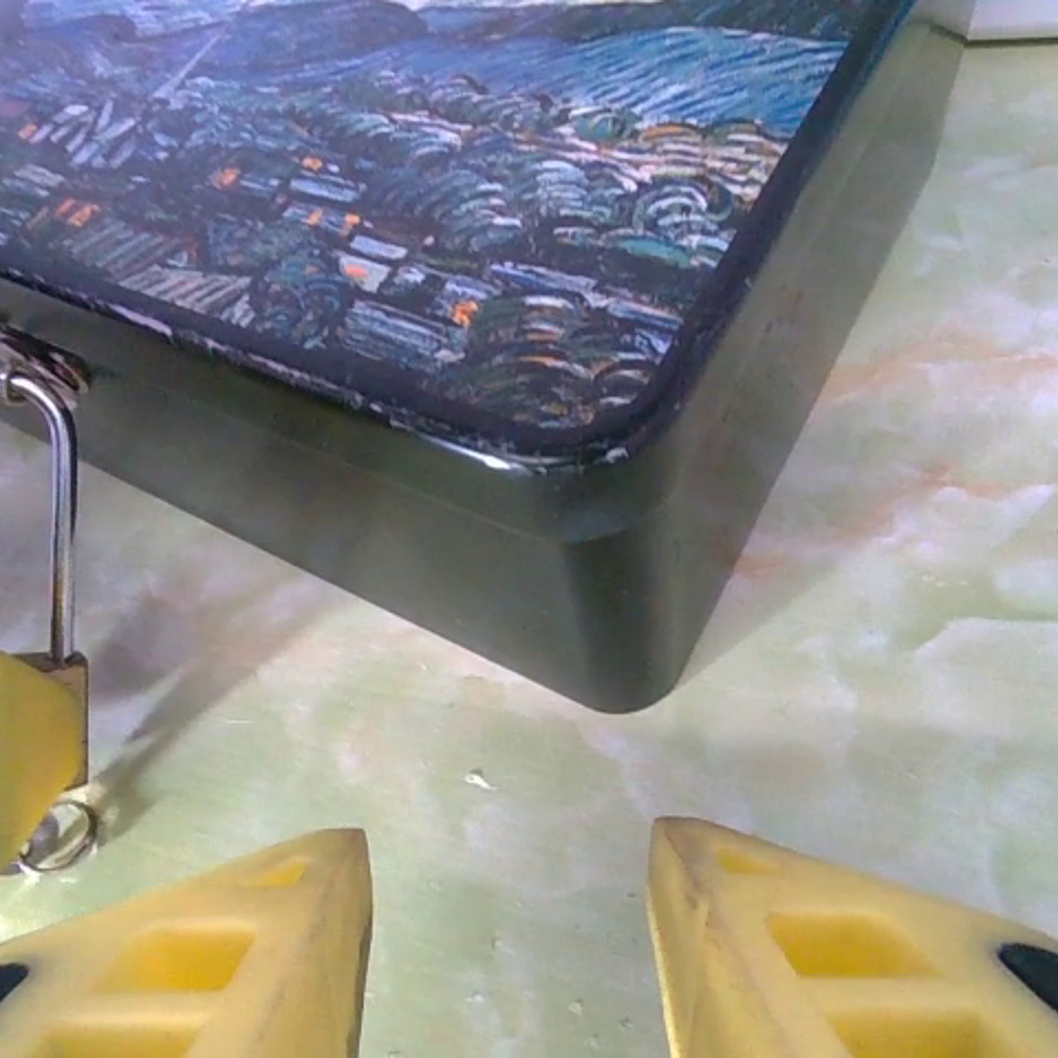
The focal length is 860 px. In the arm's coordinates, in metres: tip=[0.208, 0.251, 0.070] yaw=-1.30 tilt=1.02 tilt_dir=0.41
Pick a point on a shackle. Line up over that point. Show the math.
Shackle: at (65, 532)
Spot straight below the gripper: (590, 937)
Error right in the picture ≈ -0.090 m
Error up in the picture ≈ 0.069 m
Picture right, in the arm's axes = (cos(yaw), sin(yaw)) = (cos(-1.30), sin(-1.30)) = (0.267, -0.964)
Picture up, in the arm's axes = (-sin(yaw), cos(yaw)) = (0.964, 0.267)
Move = error right × picture right + error up × picture up = -0.090 × (0.267, -0.964) + 0.069 × (0.964, 0.267) = (0.042, 0.105) m
New position = tip + move = (0.208, 0.251) + (0.042, 0.105) = (0.250, 0.356) m
Distance to move = √(0.042² + 0.105²) = 0.113 m
Lined up already (within 0.02 m)? 0.113 ≥ 0.02, so no
